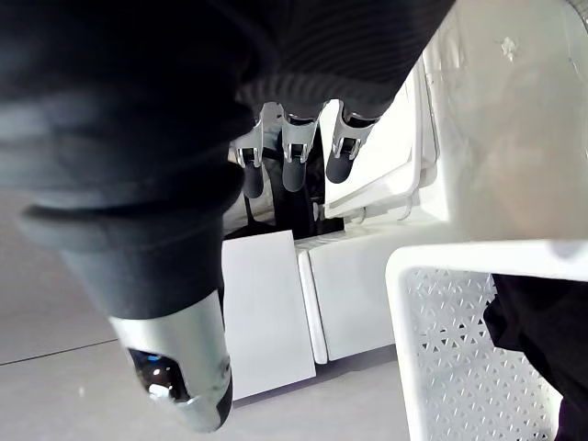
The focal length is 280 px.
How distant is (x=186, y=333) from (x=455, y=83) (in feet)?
1.641

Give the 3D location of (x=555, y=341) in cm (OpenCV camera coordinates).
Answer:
(18.6, 7.5, 18.8)

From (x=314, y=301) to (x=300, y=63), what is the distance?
0.347 m

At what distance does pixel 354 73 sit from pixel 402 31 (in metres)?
0.014

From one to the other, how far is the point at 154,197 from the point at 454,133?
0.470m

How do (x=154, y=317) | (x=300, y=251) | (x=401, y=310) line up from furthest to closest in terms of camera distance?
(x=300, y=251) → (x=401, y=310) → (x=154, y=317)

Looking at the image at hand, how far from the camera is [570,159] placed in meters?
0.447

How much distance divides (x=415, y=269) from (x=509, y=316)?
0.269 feet

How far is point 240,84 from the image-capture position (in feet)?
0.184

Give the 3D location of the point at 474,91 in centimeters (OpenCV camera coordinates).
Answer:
(28.2, -21.1, 41.3)

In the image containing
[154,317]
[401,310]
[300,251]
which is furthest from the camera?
[300,251]

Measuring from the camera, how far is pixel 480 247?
0.157 meters

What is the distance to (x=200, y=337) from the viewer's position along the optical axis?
69mm

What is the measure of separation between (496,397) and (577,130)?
18.68 inches

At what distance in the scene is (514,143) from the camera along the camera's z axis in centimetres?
42.5

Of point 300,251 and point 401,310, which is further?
point 300,251

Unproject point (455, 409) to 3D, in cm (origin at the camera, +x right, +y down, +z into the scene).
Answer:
(15.4, 16.2, 25.3)

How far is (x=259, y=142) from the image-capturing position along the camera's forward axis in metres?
0.143

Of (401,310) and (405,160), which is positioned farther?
(405,160)

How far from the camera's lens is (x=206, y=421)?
0.076 metres

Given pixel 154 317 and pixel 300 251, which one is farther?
pixel 300 251

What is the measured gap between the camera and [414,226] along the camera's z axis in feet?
1.316

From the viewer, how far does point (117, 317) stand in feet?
0.198
